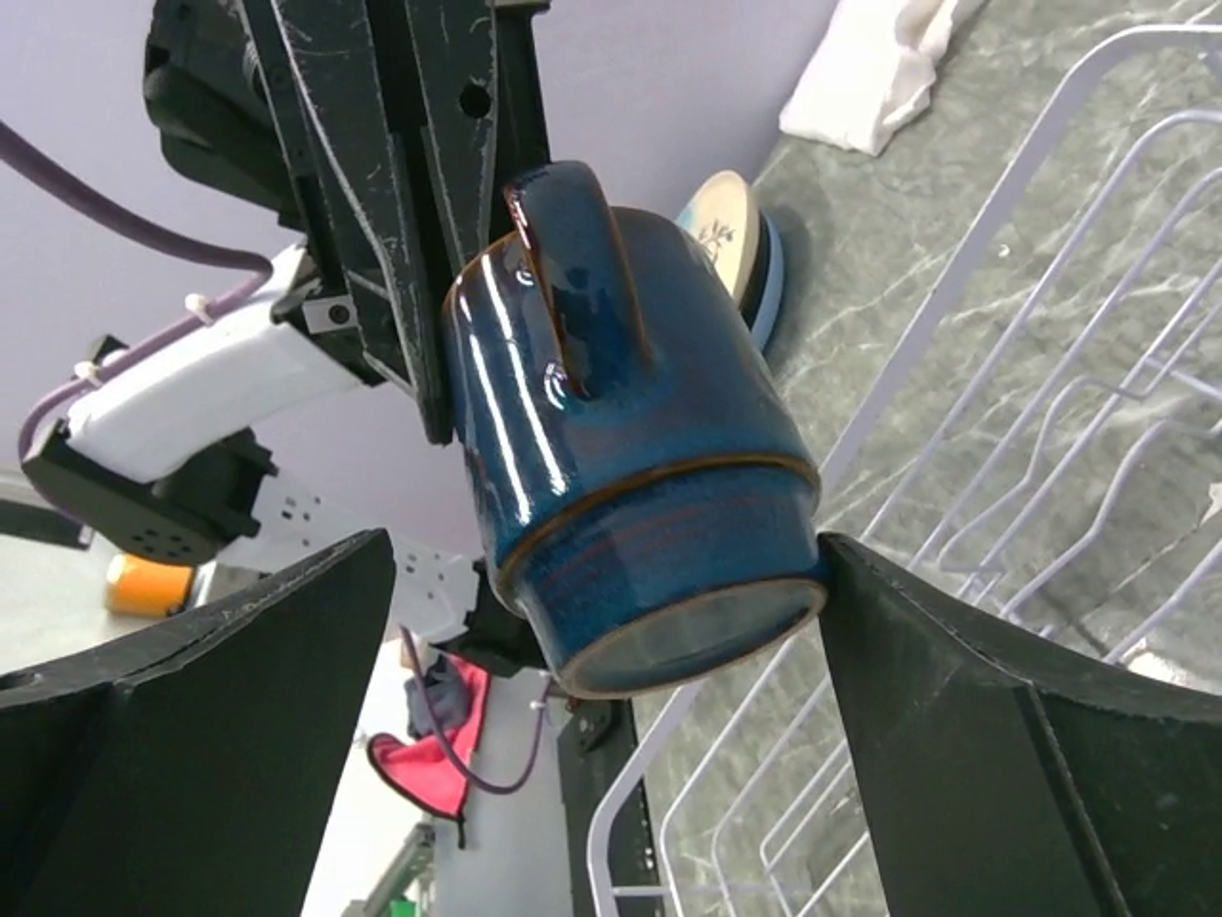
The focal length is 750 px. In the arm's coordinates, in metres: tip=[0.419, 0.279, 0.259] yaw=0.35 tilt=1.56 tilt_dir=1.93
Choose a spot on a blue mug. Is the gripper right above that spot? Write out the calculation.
Blue mug: pixel (642, 472)
Where the gripper would land: (598, 547)
Error right in the image ≈ 0.035 m
Error up in the image ≈ -0.010 m (as if seen from straight overhead; perspective puts the point's pixel above the landing spot)
Image right, in the arm's axes = (cos(yaw), sin(yaw)) = (cos(0.35), sin(0.35)) = (0.939, 0.343)
Image up, in the arm's axes = (-sin(yaw), cos(yaw)) = (-0.343, 0.939)
Move = error right × image right + error up × image up = 0.035 × (0.939, 0.343) + (-0.010) × (-0.343, 0.939) = (0.036, 0.003) m
Target = tip + move = (0.419, 0.279) + (0.036, 0.003) = (0.455, 0.282) m
Distance to move = √(0.036² + 0.003²) = 0.036 m
Lined up (within 0.02 m)? 0.036 ≥ 0.02, so no
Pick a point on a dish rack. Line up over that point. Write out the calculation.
Dish rack: pixel (1100, 421)
Where the gripper would land: (598, 547)
Error right in the image ≈ 0.008 m
Error up in the image ≈ 0.129 m
Image right, in the arm's axes = (cos(yaw), sin(yaw)) = (cos(0.35), sin(0.35)) = (0.939, 0.343)
Image up, in the arm's axes = (-sin(yaw), cos(yaw)) = (-0.343, 0.939)
Move = error right × image right + error up × image up = 0.008 × (0.939, 0.343) + 0.129 × (-0.343, 0.939) = (-0.037, 0.124) m
Target = tip + move = (0.419, 0.279) + (-0.037, 0.124) = (0.382, 0.403) m
Distance to move = √((-0.037)² + 0.124²) = 0.129 m
Lined up already (within 0.02 m)? 0.129 ≥ 0.02, so no
